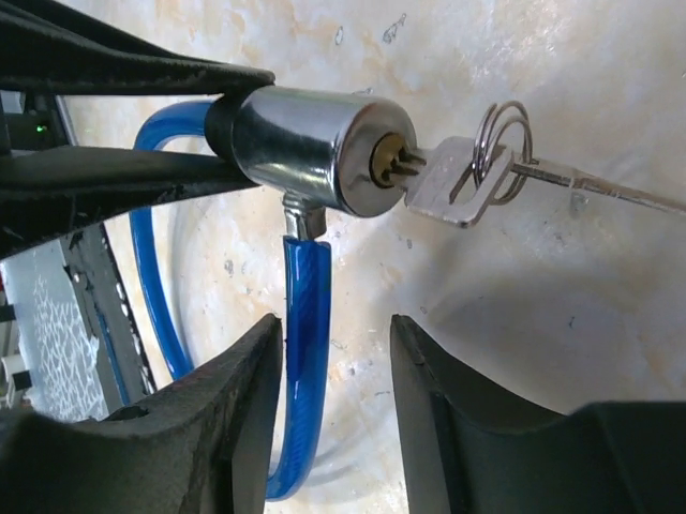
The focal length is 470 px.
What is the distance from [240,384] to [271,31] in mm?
156

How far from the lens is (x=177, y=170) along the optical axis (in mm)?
121

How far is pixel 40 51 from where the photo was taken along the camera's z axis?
0.092 metres

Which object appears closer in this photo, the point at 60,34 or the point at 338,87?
the point at 60,34

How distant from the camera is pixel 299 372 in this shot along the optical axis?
5.24 inches

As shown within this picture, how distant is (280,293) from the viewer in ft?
0.700

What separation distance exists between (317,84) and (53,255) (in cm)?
47.1

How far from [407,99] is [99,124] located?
1.026ft

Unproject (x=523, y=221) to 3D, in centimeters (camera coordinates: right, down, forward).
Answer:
(4.9, -1.0, 12.3)

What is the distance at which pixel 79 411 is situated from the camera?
1.744 ft

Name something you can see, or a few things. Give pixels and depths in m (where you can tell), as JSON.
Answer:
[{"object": "blue cable", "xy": [310, 301]}, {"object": "key", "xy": [444, 180], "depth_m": 0.084}]

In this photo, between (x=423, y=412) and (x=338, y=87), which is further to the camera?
(x=338, y=87)

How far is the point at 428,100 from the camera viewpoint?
0.460ft

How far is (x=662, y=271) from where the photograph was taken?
0.101 metres

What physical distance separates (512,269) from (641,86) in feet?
0.173

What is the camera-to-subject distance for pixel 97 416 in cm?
47.3

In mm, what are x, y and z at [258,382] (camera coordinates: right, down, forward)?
(-19, 29, 105)
